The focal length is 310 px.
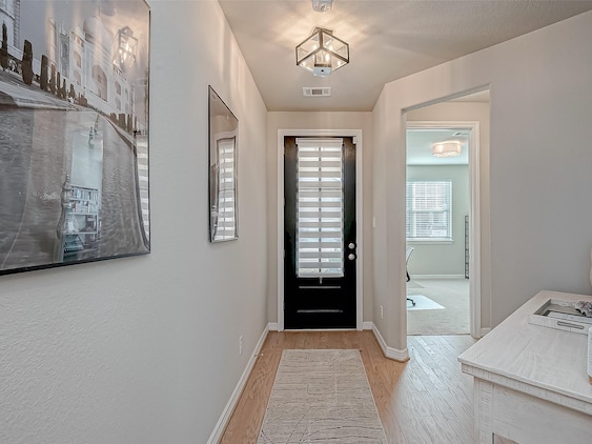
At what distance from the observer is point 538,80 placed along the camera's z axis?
2.01m

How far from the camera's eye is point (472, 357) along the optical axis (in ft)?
3.30

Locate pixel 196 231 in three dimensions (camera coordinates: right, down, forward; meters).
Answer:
(-0.48, 0.05, 1.53)

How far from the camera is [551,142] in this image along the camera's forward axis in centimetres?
196

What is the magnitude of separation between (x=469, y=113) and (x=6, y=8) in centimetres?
378

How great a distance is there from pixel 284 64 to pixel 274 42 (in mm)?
316

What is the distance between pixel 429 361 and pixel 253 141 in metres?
2.55

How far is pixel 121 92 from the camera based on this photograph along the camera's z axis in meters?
0.92

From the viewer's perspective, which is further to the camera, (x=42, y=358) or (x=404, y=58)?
(x=404, y=58)

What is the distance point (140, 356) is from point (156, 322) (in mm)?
130

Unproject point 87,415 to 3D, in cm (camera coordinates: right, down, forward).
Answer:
(-52, 48, 80)

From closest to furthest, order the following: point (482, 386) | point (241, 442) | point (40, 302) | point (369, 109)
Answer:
point (40, 302), point (482, 386), point (241, 442), point (369, 109)

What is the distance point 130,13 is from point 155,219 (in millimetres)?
647

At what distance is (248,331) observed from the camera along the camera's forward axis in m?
2.60

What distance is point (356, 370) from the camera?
2.61 metres

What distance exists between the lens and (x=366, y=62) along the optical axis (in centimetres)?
248

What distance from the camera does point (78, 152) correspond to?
732 mm

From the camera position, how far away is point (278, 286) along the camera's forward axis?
3.61 metres

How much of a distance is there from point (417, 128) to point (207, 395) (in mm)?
3194

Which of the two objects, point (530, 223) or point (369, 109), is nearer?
point (530, 223)

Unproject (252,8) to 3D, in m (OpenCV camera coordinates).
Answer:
(-0.25, -1.25, 1.84)

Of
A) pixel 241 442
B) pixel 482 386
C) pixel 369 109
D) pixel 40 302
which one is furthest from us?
pixel 369 109

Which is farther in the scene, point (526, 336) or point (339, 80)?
point (339, 80)
